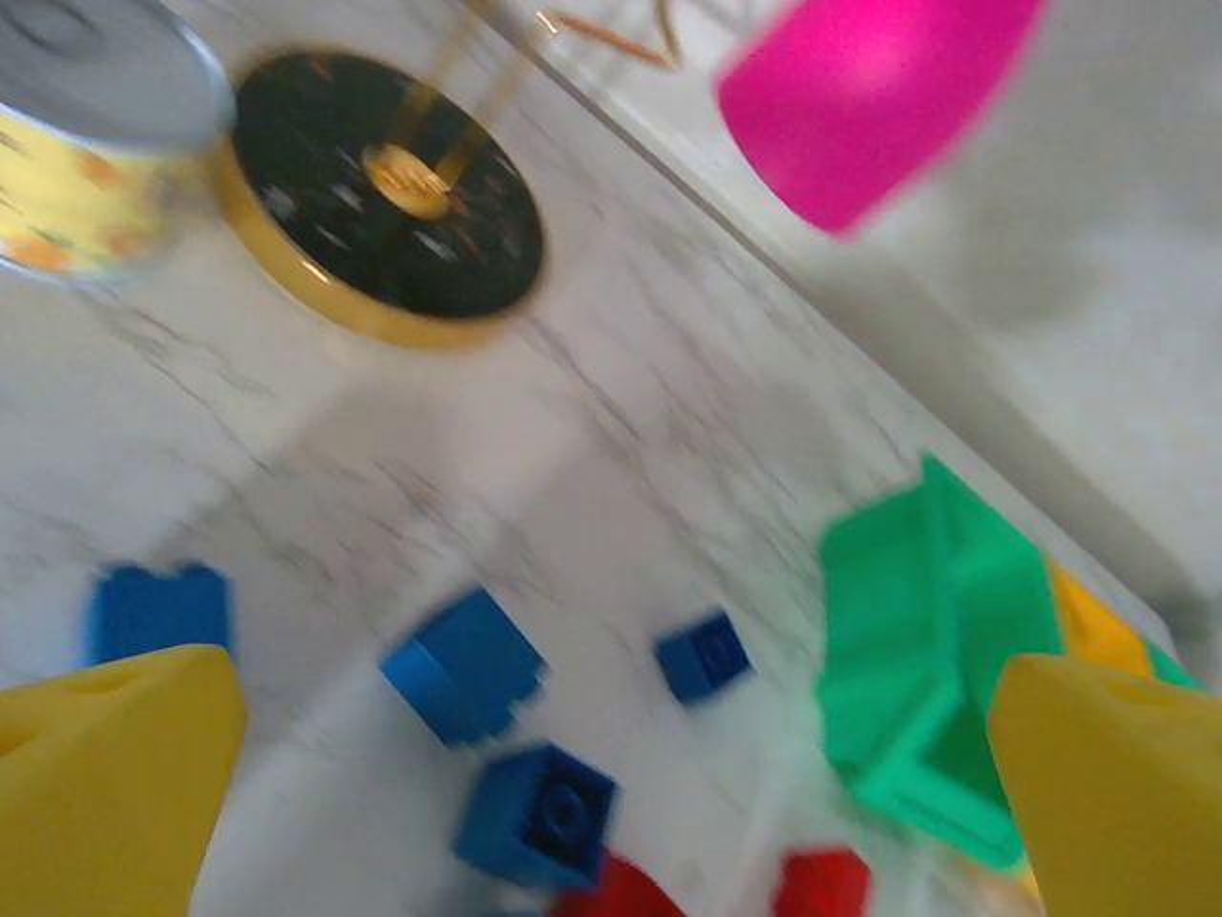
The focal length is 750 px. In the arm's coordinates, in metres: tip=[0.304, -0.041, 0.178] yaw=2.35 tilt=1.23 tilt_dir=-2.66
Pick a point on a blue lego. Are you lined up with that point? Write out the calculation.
Blue lego: at (468, 663)
Where the gripper would land if lowered vertically: (232, 830)
Gap right in the picture ≈ 0.049 m
Gap up in the picture ≈ 0.050 m
Picture right, in the arm's axes = (cos(yaw), sin(yaw)) = (cos(2.35), sin(2.35)) = (-0.703, 0.711)
Picture up, in the arm's axes = (-sin(yaw), cos(yaw)) = (-0.711, -0.703)
Move = gap right · picture right + gap up · picture up = 0.049 · (-0.703, 0.711) + 0.050 · (-0.711, -0.703) = (-0.070, 0.000) m
New position = tip + move = (0.304, -0.041) + (-0.070, 0.000) = (0.234, -0.041) m
Distance to move = √((-0.070)² + 0.000²) = 0.070 m
Lined up (within 0.02 m)? 0.070 ≥ 0.02, so no
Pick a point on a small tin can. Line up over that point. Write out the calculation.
Small tin can: at (117, 100)
Where the gripper would land if lowered vertically: (232, 830)
Gap right in the picture ≈ -0.099 m
Gap up in the picture ≈ 0.174 m
Picture right, in the arm's axes = (cos(yaw), sin(yaw)) = (cos(2.35), sin(2.35)) = (-0.703, 0.711)
Picture up, in the arm's axes = (-sin(yaw), cos(yaw)) = (-0.711, -0.703)
Move = gap right · picture right + gap up · picture up = -0.099 · (-0.703, 0.711) + 0.174 · (-0.711, -0.703) = (-0.054, -0.193) m
New position = tip + move = (0.304, -0.041) + (-0.054, -0.193) = (0.250, -0.234) m
Distance to move = √((-0.054)² + (-0.193)²) = 0.200 m
Lined up before the move (within 0.02 m)? 0.200 ≥ 0.02, so no
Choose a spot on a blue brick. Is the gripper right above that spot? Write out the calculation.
Blue brick: at (701, 658)
Where the gripper would land if lowered vertically: (232, 830)
Gap right in the picture ≈ 0.162 m
Gap up in the picture ≈ 0.080 m
Picture right, in the arm's axes = (cos(yaw), sin(yaw)) = (cos(2.35), sin(2.35)) = (-0.703, 0.711)
Picture up, in the arm's axes = (-sin(yaw), cos(yaw)) = (-0.711, -0.703)
Move = gap right · picture right + gap up · picture up = 0.162 · (-0.703, 0.711) + 0.080 · (-0.711, -0.703) = (-0.171, 0.059) m
New position = tip + move = (0.304, -0.041) + (-0.171, 0.059) = (0.133, 0.018) m
Distance to move = √((-0.171)² + 0.059²) = 0.181 m
Lined up (within 0.02 m)? 0.181 ≥ 0.02, so no
